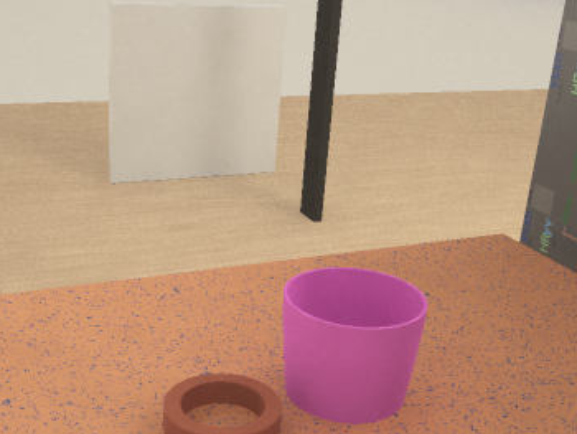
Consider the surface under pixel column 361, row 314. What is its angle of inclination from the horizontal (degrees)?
About 85°.

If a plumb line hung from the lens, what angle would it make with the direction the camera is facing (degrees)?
About 70°.

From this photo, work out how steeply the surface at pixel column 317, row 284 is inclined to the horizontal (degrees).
About 87°.

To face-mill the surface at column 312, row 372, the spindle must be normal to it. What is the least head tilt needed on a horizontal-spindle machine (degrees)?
About 6°.

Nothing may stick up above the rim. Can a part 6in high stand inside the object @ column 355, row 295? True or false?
False.

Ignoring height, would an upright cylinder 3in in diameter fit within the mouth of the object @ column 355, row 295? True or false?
True.

